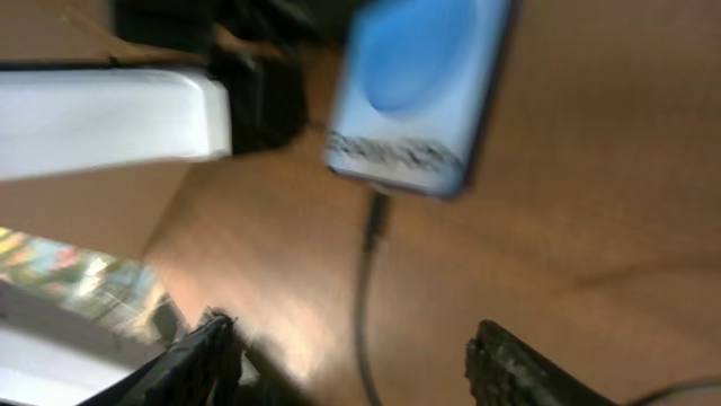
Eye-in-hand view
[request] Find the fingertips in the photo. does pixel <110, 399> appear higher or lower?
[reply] lower
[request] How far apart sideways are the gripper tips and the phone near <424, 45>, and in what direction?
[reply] right by 2.5 cm
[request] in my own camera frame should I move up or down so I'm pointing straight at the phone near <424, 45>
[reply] up
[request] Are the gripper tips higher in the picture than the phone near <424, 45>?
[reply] no
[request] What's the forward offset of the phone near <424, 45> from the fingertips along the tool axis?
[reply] about 7.6 cm
